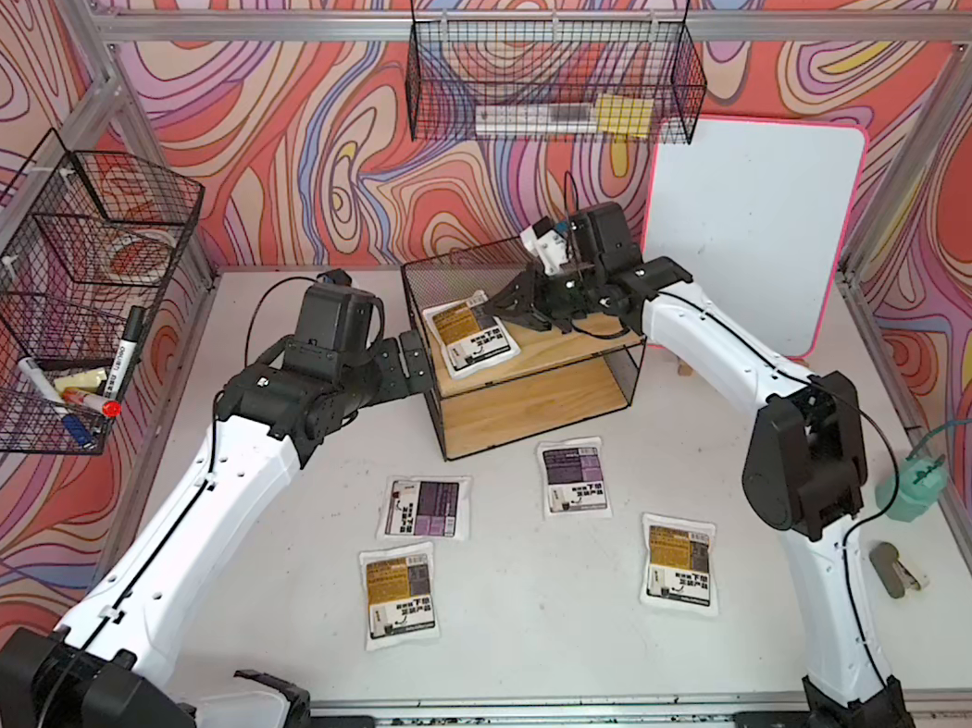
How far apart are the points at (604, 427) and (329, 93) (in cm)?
64.8
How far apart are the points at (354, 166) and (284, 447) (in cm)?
70.8
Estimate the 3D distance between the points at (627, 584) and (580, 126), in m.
0.58
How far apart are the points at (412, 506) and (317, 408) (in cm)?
42.7
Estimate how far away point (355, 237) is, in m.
1.22
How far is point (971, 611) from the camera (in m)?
0.85
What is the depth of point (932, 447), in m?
1.05
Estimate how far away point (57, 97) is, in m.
0.86
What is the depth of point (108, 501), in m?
0.97
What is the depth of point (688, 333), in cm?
66.5
